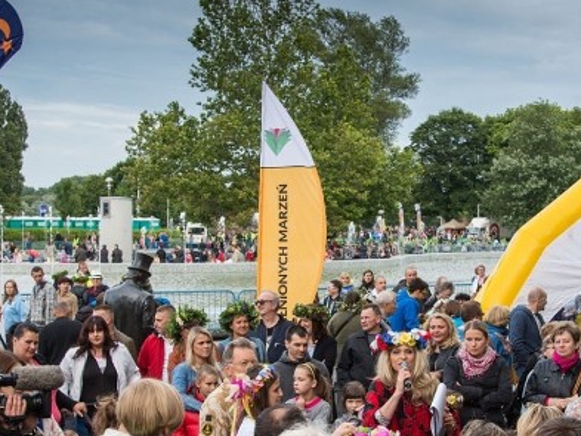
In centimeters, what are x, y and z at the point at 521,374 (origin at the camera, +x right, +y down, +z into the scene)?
(233, 158, 955)

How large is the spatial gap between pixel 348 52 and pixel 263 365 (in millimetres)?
27926

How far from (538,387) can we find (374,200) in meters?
46.3

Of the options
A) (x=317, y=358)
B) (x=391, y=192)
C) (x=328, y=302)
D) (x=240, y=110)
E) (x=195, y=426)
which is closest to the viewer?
(x=195, y=426)

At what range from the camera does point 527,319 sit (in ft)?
32.4

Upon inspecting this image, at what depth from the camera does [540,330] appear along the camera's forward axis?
10150 mm

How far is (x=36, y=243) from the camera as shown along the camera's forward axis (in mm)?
65922

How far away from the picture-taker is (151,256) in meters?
11.4

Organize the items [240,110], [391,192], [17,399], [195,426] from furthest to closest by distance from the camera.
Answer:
[391,192]
[240,110]
[195,426]
[17,399]

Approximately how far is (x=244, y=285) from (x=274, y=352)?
17.5 meters

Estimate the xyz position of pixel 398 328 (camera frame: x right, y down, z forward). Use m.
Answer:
(1.33, 1.36, 11.71)

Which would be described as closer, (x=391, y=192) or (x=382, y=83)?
(x=391, y=192)

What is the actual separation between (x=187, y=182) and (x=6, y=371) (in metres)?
24.6

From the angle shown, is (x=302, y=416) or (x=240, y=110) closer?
(x=302, y=416)

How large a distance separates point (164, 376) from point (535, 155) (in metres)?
52.7

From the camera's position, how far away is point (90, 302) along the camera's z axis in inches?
530

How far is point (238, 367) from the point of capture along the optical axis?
6.83m

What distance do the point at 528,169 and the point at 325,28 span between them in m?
19.0

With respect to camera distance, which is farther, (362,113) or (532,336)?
(362,113)

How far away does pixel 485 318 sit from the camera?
10.5 metres

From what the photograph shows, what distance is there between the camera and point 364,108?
33011mm

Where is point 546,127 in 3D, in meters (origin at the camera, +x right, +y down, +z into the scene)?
(16.07, -5.66, 60.19)

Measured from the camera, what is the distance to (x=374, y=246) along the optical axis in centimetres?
4222
